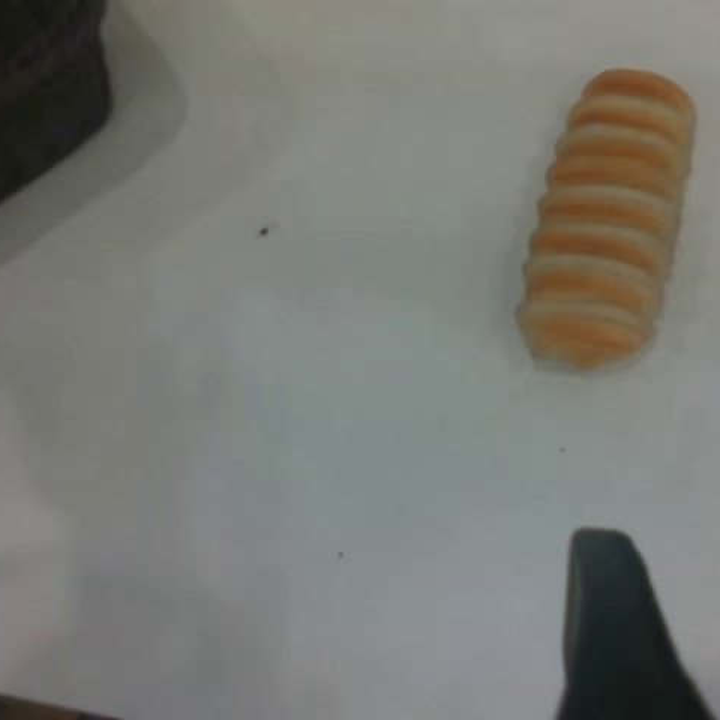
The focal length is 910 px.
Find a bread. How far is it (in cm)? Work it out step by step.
Location: (605, 218)
Endpoints: (572, 368), (646, 73)
Size in pixels = sqrt((646 - 572)^2 + (368 - 73)^2) = 304 px
Actual size: about 14.5 cm
Distance from the camera = focal length * actual size / size in pixels = 910 * 14.5 / 304 = 43.4 cm
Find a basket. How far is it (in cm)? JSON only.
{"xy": [9, 107], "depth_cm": 44.4}
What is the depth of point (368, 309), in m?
0.45
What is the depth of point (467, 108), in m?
0.48
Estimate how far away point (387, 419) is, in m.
0.43
